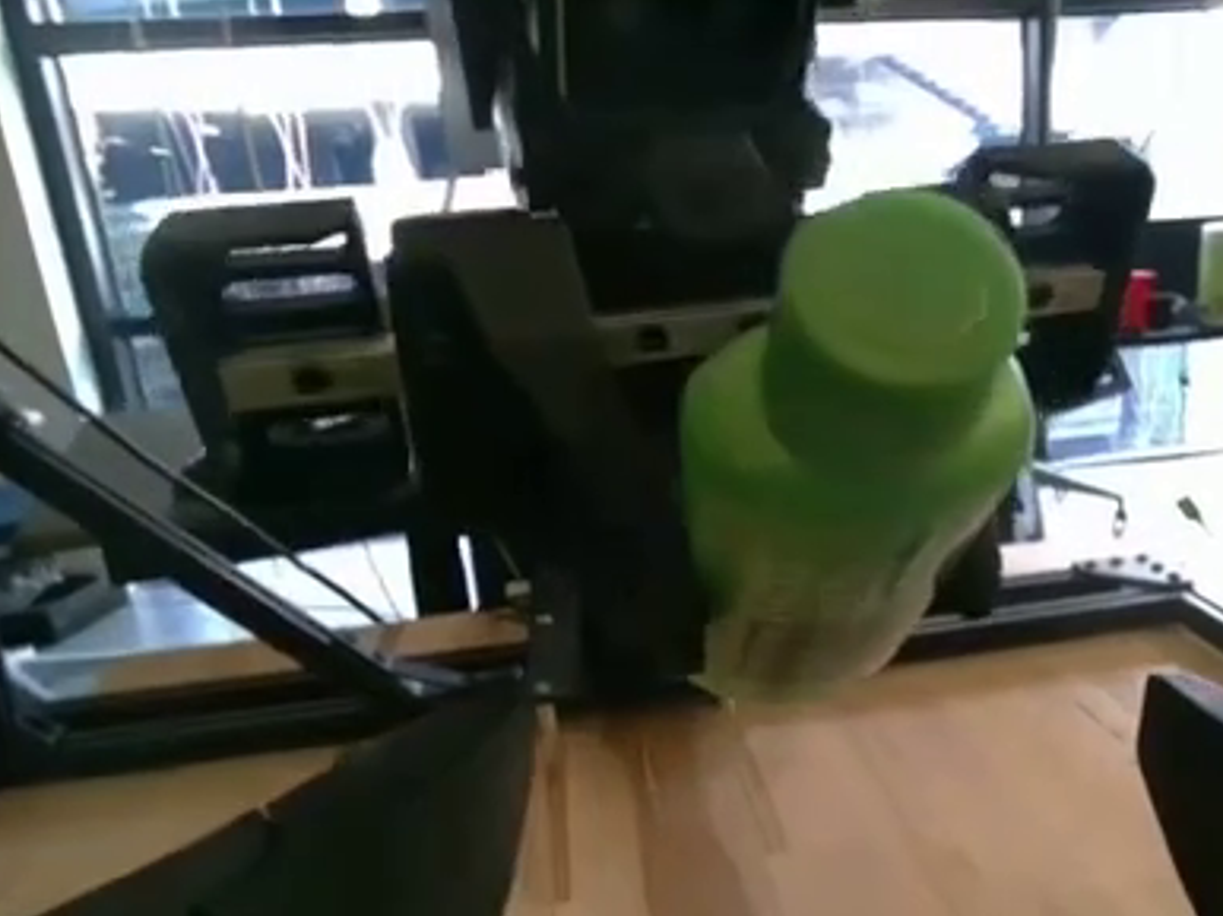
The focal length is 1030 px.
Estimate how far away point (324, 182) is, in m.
2.985
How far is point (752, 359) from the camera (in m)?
0.105
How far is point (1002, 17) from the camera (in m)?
3.312
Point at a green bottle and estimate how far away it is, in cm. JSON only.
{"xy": [853, 410], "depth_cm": 9.3}
